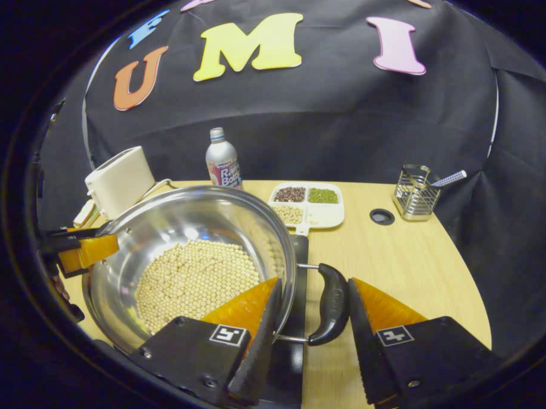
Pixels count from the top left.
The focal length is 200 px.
The camera is separated from the divided bean tray at pixel <310, 203> by 40.1 cm.
Weighing the surface at <234, 344> against the surface at <392, 182> for camera distance, the nearer is the surface at <234, 344>.
The surface at <258, 151> has a depth from the camera of 61.4 cm.
The camera sees the surface at <317, 101> at a depth of 47.7 cm.
Measured from the camera, the surface at <332, 110> is 48.3 cm away.
The scene depth at the surface at <378, 109> is 44.1 cm.
The range from the camera to the surface at <319, 114> is 49.9 cm.
Straight-line distance, the surface at <378, 109> to the divided bean tray at pixel <310, 203>: 38.7 cm.
